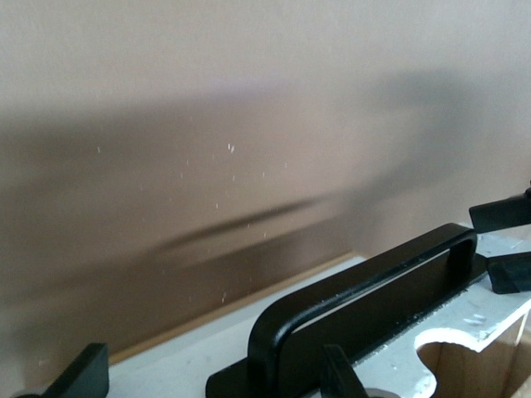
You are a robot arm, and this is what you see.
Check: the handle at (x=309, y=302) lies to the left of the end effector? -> no
